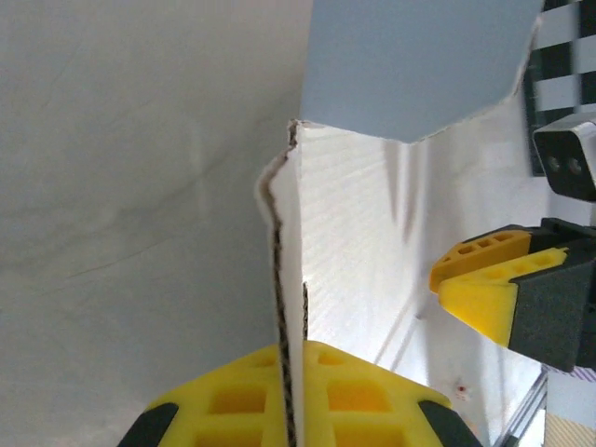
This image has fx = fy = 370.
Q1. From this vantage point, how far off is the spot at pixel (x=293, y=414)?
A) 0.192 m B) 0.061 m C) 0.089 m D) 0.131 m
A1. B) 0.061 m

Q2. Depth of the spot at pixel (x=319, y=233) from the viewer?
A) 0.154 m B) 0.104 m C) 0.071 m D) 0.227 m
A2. D) 0.227 m

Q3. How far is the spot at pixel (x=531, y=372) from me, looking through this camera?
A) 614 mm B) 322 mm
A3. A) 614 mm

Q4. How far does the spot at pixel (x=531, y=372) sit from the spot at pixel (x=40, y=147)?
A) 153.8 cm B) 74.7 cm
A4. B) 74.7 cm

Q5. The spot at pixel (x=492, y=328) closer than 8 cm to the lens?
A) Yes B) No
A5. B) No

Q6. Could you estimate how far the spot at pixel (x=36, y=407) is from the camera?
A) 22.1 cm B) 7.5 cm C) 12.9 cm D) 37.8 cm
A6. C) 12.9 cm

